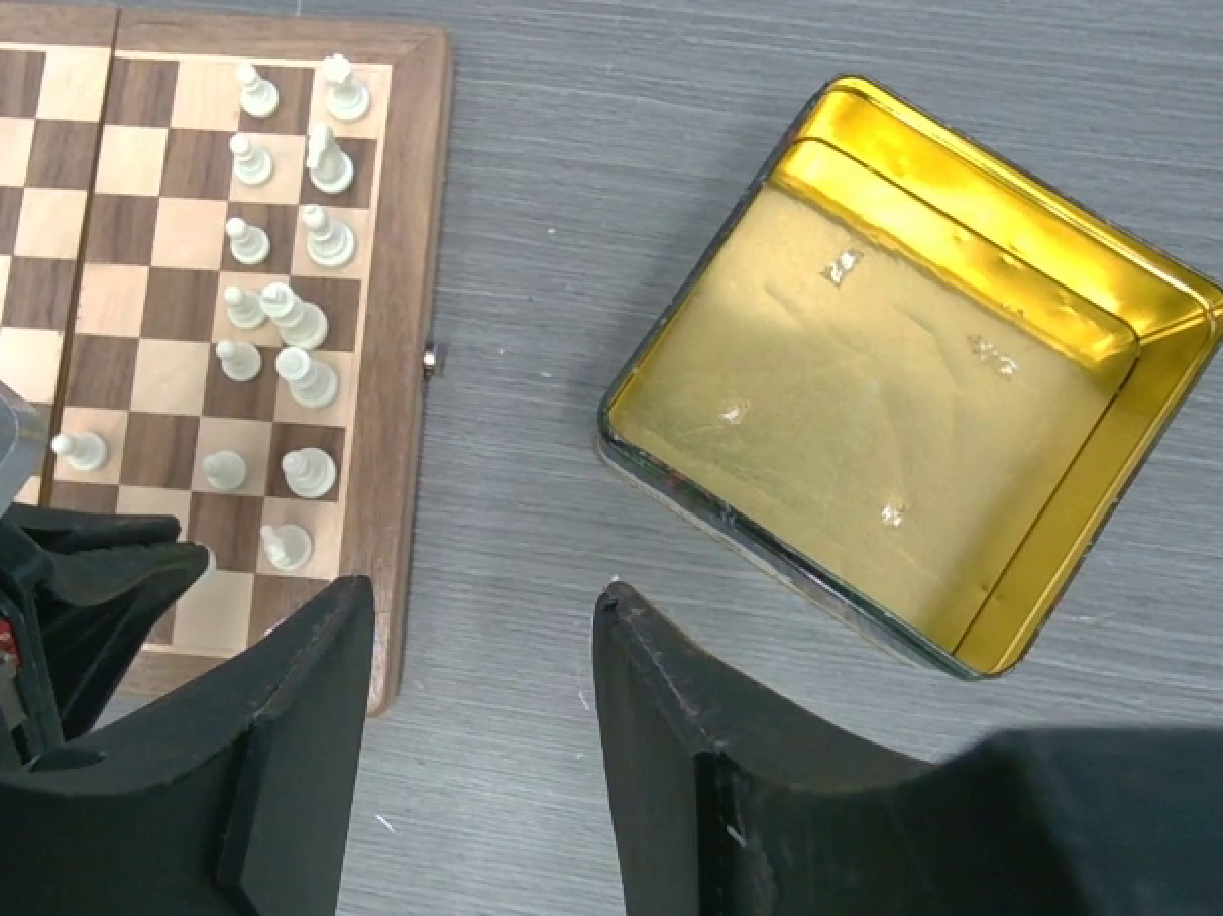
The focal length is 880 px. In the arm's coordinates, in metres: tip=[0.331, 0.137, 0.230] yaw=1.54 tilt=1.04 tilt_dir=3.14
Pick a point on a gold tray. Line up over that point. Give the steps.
Gold tray: pixel (893, 398)
Going straight down, the gripper lands at: (515, 625)
Error right in the image ≈ 0.158 m
Error up in the image ≈ 0.092 m
Image right, in the arm's axes = (cos(yaw), sin(yaw)) = (cos(1.54), sin(1.54)) = (0.031, 1.000)
Image up, in the arm's axes = (-sin(yaw), cos(yaw)) = (-1.000, 0.031)
Move = error right * image right + error up * image up = 0.158 * (0.031, 1.000) + 0.092 * (-1.000, 0.031) = (-0.087, 0.161) m
New position = tip + move = (0.331, 0.137) + (-0.087, 0.161) = (0.244, 0.298) m
Distance to move = sqrt((-0.087)^2 + 0.161^2) = 0.183 m
Lined up to begin with (within 0.02 m)? 0.183 >= 0.02, so no
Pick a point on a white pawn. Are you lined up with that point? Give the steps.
White pawn: pixel (311, 378)
Going straight down, the gripper lands at: (515, 625)
Error right in the image ≈ -0.076 m
Error up in the image ≈ 0.094 m
Image right, in the arm's axes = (cos(yaw), sin(yaw)) = (cos(1.54), sin(1.54)) = (0.031, 1.000)
Image up, in the arm's axes = (-sin(yaw), cos(yaw)) = (-1.000, 0.031)
Move = error right * image right + error up * image up = -0.076 * (0.031, 1.000) + 0.094 * (-1.000, 0.031) = (-0.096, -0.073) m
New position = tip + move = (0.331, 0.137) + (-0.096, -0.073) = (0.235, 0.064) m
Distance to move = sqrt((-0.096)^2 + (-0.073)^2) = 0.121 m
Lined up (within 0.02 m)? 0.121 >= 0.02, so no
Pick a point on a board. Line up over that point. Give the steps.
Board: pixel (67, 241)
Going straight down, the gripper lands at: (515, 625)
Error right in the image ≈ -0.185 m
Error up in the image ≈ 0.159 m
Image right, in the arm's axes = (cos(yaw), sin(yaw)) = (cos(1.54), sin(1.54)) = (0.031, 1.000)
Image up, in the arm's axes = (-sin(yaw), cos(yaw)) = (-1.000, 0.031)
Move = error right * image right + error up * image up = -0.185 * (0.031, 1.000) + 0.159 * (-1.000, 0.031) = (-0.165, -0.180) m
New position = tip + move = (0.331, 0.137) + (-0.165, -0.180) = (0.166, -0.043) m
Distance to move = sqrt((-0.165)^2 + (-0.180)^2) = 0.244 m
Lined up to begin with (within 0.02 m)? 0.244 >= 0.02, so no
